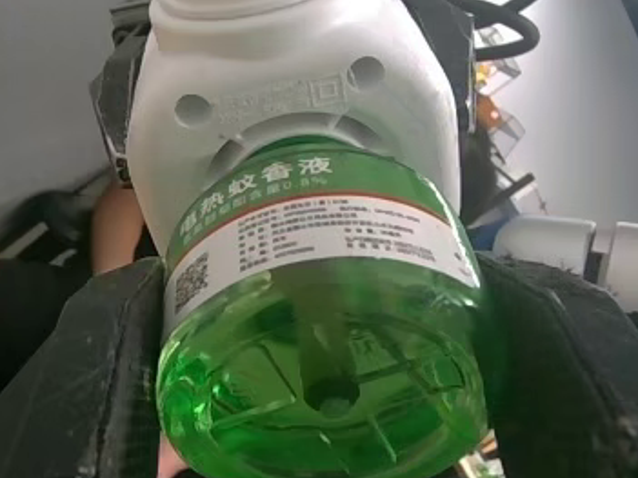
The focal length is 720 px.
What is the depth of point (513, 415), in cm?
8.0
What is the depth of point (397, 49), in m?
0.102
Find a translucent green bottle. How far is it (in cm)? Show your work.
Location: (328, 326)
Opposite edges: (165, 308), (490, 334)
Size in the image = √((490 - 165)² + (334 - 308)²) = 326 px
Real size ≈ 3.6 cm
Depth = focal length × real size / size in the image = 720 × 3.6 / 326 = 8.0 cm
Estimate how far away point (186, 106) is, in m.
0.108
